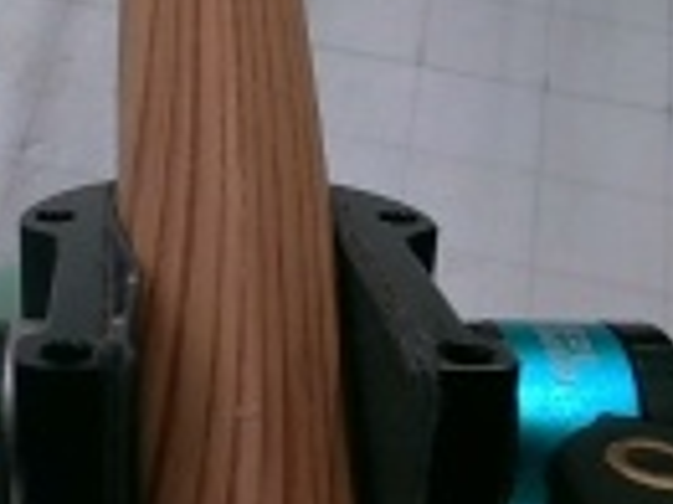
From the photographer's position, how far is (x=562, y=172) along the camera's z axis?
221 mm

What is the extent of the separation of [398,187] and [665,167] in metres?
0.05

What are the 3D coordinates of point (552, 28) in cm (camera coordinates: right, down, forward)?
(4.1, -4.5, 23.5)

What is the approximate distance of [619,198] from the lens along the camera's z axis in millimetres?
220

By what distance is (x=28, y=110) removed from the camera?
0.680 ft

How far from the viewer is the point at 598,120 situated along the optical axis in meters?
0.23

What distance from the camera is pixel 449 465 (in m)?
0.07

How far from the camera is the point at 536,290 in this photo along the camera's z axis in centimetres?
20.9

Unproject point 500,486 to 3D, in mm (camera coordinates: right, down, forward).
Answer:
(10, 15, 77)

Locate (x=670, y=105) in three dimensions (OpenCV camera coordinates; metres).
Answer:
(0.062, -0.028, 0.231)

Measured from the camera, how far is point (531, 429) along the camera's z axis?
8.0 cm

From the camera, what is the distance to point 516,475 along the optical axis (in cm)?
7.9

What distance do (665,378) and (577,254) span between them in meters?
0.13

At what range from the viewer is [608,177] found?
0.22 metres
